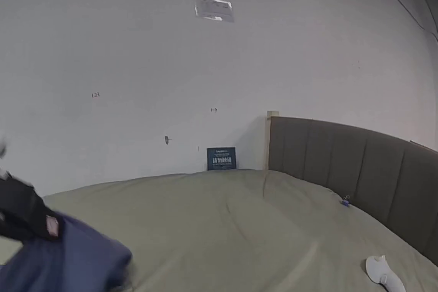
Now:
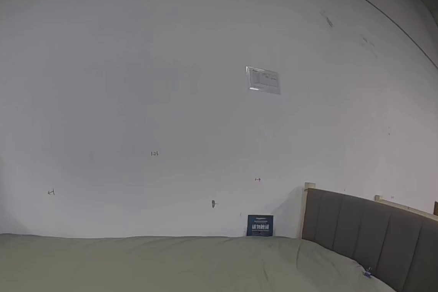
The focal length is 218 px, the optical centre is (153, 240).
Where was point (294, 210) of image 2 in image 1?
[257, 140]
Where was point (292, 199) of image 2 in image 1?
[255, 129]
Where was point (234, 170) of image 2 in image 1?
[186, 101]
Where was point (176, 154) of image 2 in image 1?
[120, 92]
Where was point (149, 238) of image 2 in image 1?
[100, 185]
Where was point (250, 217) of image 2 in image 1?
[210, 151]
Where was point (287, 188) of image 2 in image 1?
[247, 118]
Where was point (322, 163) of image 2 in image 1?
[285, 92]
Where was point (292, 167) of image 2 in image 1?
[252, 96]
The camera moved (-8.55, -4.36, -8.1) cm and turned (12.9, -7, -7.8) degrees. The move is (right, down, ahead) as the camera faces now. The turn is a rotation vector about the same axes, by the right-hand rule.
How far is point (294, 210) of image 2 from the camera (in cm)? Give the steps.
Same point in image 1: (257, 140)
Lens distortion: too large to triangulate
Depth ≈ 120.7 cm
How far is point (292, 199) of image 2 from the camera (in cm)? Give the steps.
Same point in image 1: (255, 129)
Lens distortion: too large to triangulate
Depth ≈ 118.9 cm
